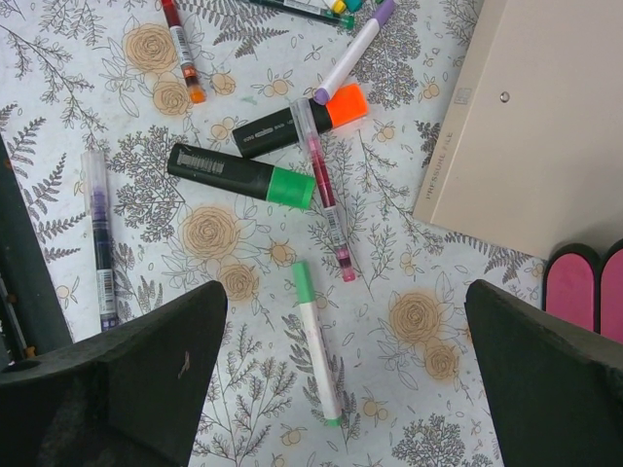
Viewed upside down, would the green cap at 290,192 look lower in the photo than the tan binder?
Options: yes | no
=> no
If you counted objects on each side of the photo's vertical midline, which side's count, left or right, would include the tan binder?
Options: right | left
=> right
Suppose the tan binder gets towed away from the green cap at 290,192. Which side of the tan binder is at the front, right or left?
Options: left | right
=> right
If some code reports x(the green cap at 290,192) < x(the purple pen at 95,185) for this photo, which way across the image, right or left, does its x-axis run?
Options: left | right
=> left
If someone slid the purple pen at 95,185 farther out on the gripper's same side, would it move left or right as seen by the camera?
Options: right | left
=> left
